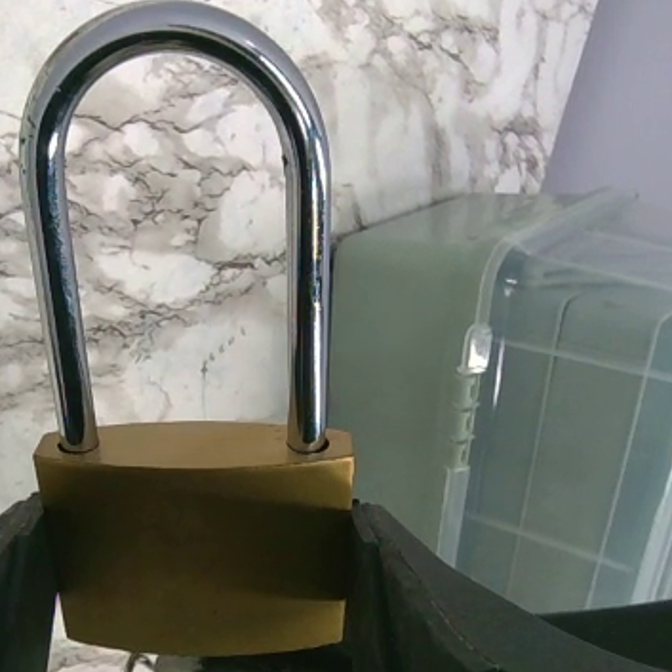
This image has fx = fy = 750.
1. What's the depth to the brass padlock located at (x=198, y=535)? Give it in inches.
approx. 5.3 inches
2. how far away is the steel shackle located at (x=136, y=31) from the camera in this shot
Give it in inches.
approx. 3.9 inches
3. Grasp planning: width of the brass padlock located at (x=198, y=535)? Give it in inches.
approx. 1.8 inches
4. The length of the brass padlock located at (x=198, y=535) is what? Give it in inches.
approx. 4.4 inches
